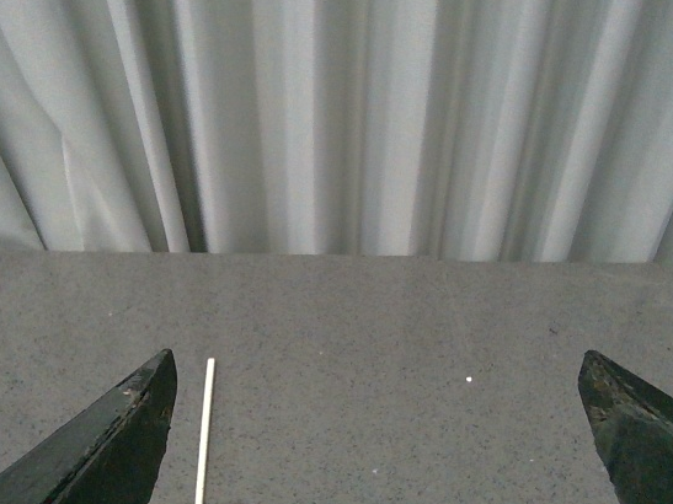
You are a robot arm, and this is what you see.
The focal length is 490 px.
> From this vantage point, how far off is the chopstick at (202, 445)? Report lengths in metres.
0.406 m
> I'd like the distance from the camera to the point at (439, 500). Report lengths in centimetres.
37.3 cm
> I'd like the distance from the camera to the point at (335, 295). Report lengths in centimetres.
60.6 cm
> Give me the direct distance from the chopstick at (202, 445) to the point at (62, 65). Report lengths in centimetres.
43.1 cm
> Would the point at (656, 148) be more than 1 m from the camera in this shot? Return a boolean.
false
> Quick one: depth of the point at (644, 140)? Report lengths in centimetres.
62.9 cm
